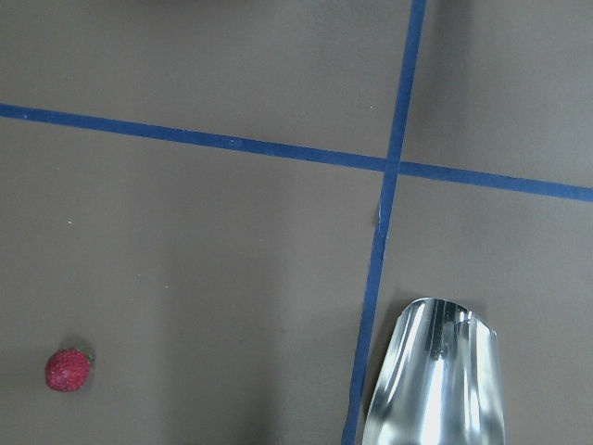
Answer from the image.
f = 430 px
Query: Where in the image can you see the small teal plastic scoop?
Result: not in view
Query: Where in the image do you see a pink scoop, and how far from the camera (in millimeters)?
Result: pink scoop not visible
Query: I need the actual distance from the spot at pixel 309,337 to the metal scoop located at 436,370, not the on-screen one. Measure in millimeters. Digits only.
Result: 97
